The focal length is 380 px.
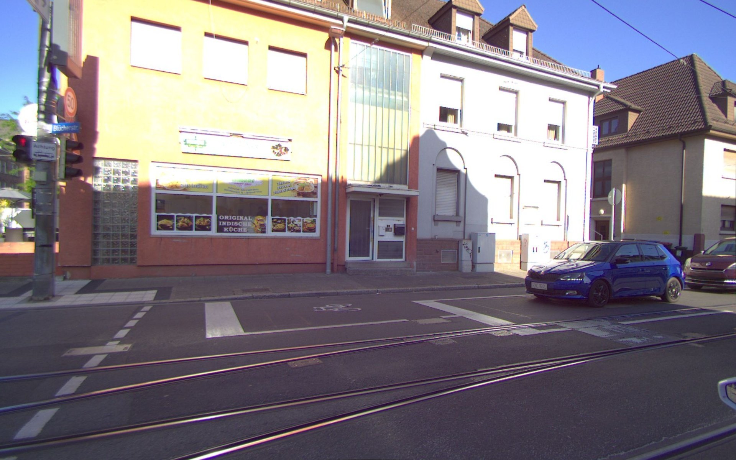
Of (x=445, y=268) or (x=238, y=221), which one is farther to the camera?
(x=445, y=268)

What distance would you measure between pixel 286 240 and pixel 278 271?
920 millimetres

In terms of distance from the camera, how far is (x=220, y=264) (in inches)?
416

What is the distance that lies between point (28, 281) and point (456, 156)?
12699 millimetres

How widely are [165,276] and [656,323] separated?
35.0 feet

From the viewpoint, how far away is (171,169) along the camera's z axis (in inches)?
395

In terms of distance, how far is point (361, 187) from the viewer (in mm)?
11457

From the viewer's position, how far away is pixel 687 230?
20405 millimetres

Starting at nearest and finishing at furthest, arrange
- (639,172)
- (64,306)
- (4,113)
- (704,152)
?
(64,306) → (704,152) → (639,172) → (4,113)

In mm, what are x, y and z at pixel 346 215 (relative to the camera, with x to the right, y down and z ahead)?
(-788, -539, 12137)

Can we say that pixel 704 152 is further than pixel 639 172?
No

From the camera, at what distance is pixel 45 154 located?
7460mm

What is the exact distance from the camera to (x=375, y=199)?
12.5 meters

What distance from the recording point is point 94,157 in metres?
9.41

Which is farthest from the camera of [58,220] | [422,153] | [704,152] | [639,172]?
[639,172]

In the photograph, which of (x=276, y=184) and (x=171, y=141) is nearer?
(x=171, y=141)

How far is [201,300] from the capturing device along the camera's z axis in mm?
7863

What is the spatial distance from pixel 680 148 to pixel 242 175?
2305 cm

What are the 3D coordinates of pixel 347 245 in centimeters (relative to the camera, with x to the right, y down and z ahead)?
(-75, 41, 1232)

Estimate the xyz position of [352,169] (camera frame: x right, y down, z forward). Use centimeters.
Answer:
(-58, -197, 1214)

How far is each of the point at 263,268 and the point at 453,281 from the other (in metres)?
5.59

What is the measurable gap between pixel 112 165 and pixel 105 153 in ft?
0.95

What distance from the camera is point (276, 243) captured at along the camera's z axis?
11.1m
